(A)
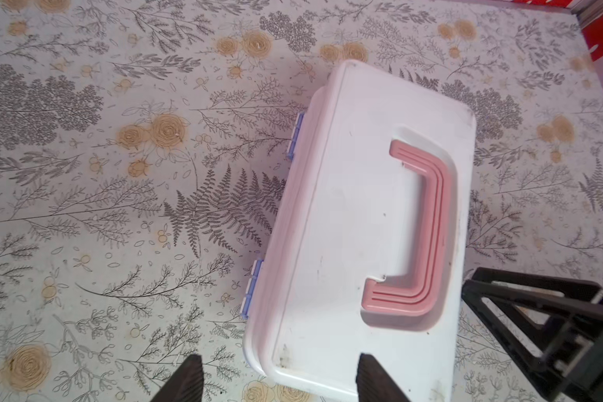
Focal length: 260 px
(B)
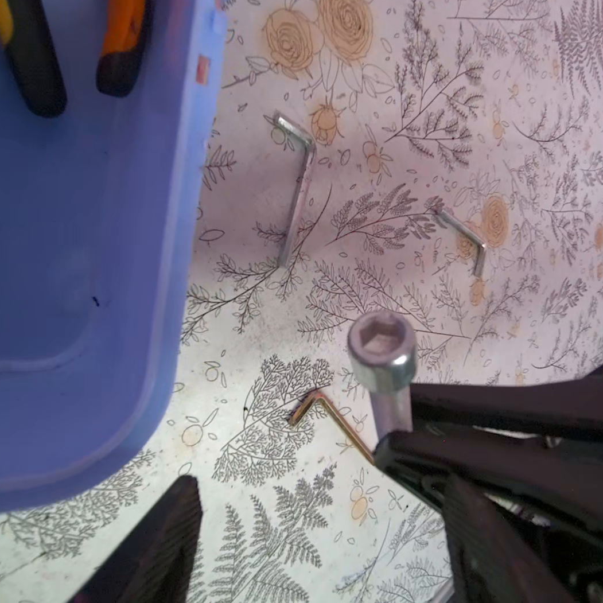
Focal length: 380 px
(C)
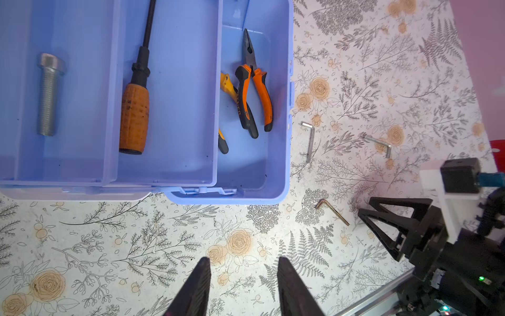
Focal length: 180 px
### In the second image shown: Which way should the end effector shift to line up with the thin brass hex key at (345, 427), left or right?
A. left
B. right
B.

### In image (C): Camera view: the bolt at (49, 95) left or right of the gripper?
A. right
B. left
B.

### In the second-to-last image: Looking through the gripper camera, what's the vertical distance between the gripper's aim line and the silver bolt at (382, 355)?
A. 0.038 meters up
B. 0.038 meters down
A.

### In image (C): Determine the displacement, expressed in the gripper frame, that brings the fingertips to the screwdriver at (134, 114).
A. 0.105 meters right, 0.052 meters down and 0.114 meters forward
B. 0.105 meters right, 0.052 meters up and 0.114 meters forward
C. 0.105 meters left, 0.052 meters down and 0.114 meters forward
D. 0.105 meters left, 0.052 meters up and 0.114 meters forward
D.

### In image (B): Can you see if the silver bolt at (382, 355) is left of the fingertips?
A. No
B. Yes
A.

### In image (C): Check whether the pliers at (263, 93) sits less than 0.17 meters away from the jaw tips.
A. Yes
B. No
B.

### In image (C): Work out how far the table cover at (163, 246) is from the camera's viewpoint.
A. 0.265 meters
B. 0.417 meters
A.

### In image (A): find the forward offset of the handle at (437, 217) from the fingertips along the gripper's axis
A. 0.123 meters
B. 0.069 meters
A.

